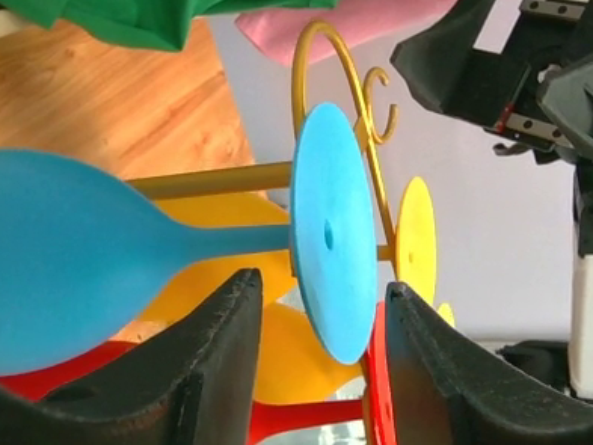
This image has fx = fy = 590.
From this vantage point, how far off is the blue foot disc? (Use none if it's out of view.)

6.8 in.

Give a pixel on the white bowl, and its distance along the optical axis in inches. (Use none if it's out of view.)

none

